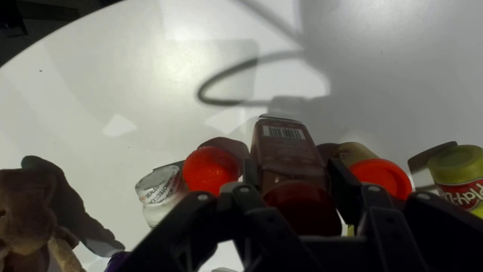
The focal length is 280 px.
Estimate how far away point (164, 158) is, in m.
0.254
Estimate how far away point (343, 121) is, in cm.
23.0
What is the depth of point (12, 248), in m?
0.225
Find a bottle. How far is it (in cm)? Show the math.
Pixel: (161, 188)
Endpoints: (142, 208), (180, 170)
Size in the image = sqrt((180 - 142)^2 + (208 - 170)^2) = 54 px
Physical size ≈ 4.2 cm
Depth = focal length * physical size / size in the image = 280 * 4.2 / 54 = 21.8 cm
